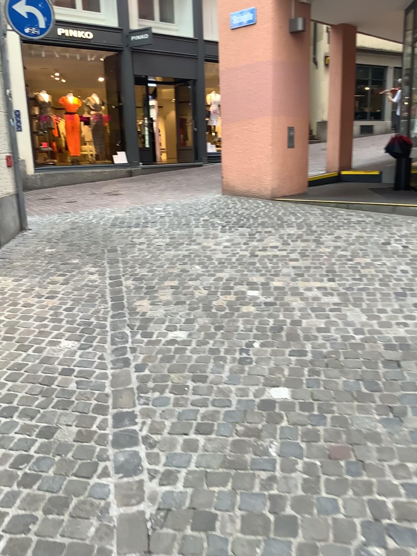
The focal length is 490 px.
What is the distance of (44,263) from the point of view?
4620 mm

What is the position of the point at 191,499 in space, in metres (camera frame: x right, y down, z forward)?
(-0.07, 0.85, 1.90)

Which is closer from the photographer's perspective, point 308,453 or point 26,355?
point 308,453

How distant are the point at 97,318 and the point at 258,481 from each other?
6.20 ft

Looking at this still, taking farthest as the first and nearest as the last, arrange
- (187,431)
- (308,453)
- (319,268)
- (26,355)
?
1. (319,268)
2. (26,355)
3. (187,431)
4. (308,453)

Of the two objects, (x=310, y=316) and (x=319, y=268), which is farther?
(x=319, y=268)

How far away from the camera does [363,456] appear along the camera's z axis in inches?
80.4

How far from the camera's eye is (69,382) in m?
2.68

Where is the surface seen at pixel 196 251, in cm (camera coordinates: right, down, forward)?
(-12, -26, 483)

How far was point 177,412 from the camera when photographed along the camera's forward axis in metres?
2.42

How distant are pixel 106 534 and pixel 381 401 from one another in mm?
1397

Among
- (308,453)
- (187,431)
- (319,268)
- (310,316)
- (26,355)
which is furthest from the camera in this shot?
(319,268)

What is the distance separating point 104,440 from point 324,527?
1030 millimetres

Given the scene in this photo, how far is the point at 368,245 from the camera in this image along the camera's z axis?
475 centimetres

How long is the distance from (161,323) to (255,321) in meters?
0.65

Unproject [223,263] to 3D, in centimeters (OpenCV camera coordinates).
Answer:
(14, -13, 447)

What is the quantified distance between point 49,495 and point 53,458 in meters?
0.21

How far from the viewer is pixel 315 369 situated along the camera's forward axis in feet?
8.89

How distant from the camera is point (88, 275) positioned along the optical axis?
14.2 feet

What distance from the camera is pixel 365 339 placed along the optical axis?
2.99 metres

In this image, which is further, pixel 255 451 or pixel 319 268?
pixel 319 268

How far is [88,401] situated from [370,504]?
56.0 inches

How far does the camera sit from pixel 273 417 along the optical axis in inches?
91.6
